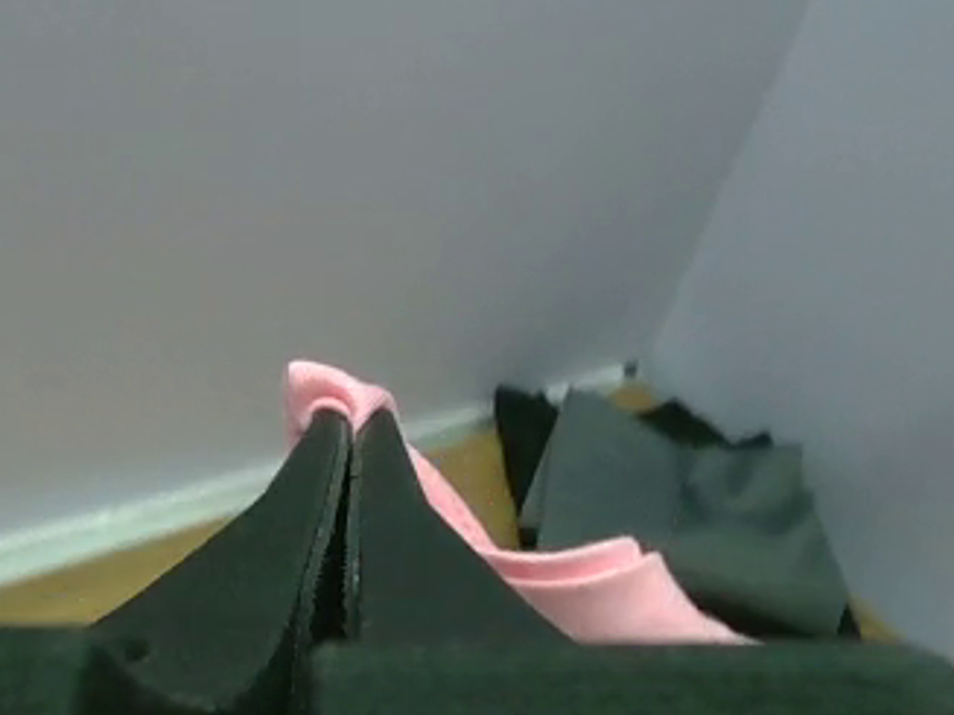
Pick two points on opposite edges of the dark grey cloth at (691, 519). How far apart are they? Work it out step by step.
Physical size ≈ 24.3 cm
Endpoints: (536, 480), (833, 555)
Size in pixels = √((833 - 536)² + (555 - 480)²) = 306 px
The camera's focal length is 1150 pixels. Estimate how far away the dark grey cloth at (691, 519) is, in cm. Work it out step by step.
Distance from the camera = focal length · physical size / size in pixels = 1150 · 24.3 / 306 = 91.3 cm
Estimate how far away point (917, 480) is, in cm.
93.4
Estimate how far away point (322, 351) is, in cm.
87.2
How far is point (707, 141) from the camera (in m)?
0.991
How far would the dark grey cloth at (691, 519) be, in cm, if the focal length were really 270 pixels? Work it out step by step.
Distance from the camera = focal length · physical size / size in pixels = 270 · 24.3 / 306 = 21.4 cm
